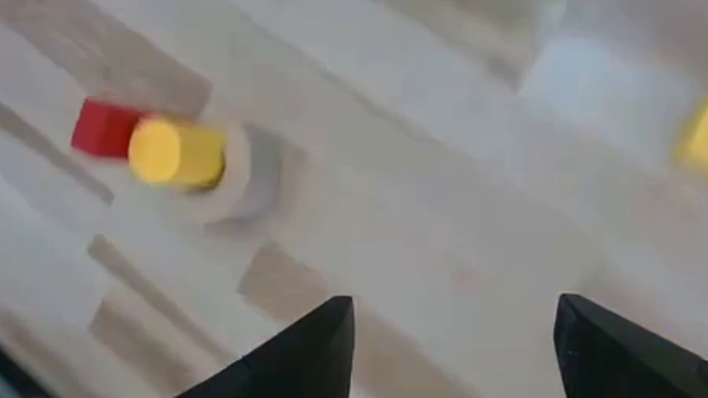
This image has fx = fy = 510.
(1) What is the depth value of the spot at pixel (30, 227)? Roughly is fine.
Solution: ~35 cm
(2) In this image, which is closer: the spot at pixel (118, 19) or the spot at pixel (290, 394)?
Solution: the spot at pixel (290, 394)
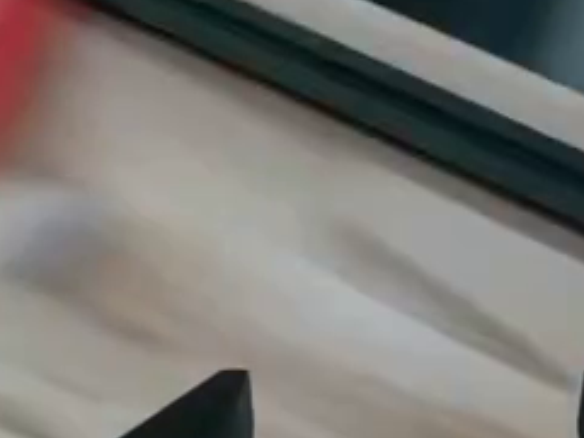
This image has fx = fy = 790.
(3) What is the depth value of the spot at pixel (107, 364)? Roughly is fine.
Solution: ~27 cm
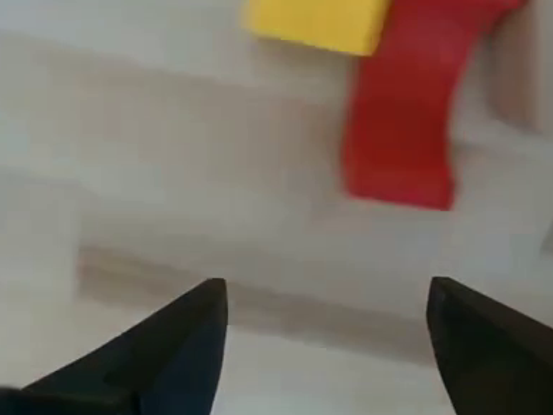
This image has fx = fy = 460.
(4) What is the depth value of the spot at pixel (238, 267)? Roughly is fine.
Solution: ~16 cm
